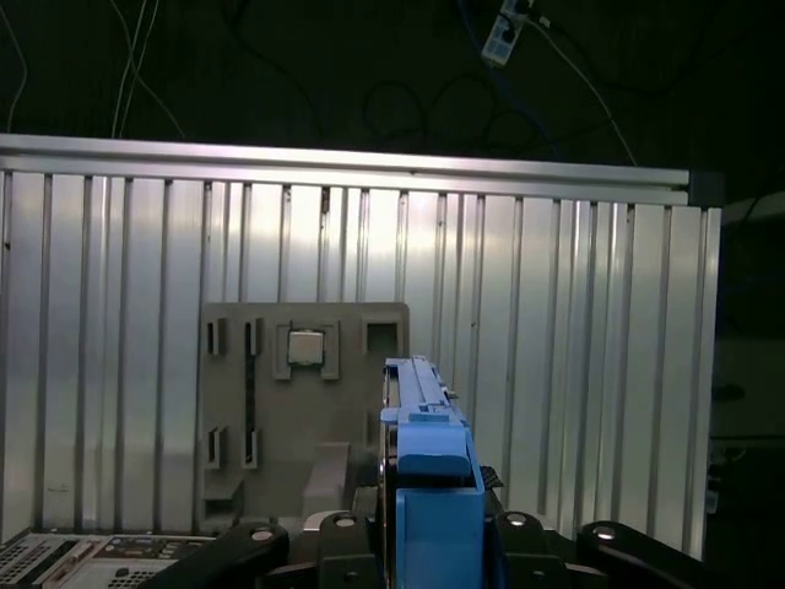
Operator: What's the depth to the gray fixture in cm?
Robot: ~49 cm.
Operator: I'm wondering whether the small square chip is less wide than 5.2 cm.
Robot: Yes.
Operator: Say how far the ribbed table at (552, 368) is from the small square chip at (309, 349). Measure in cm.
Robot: ~25 cm.
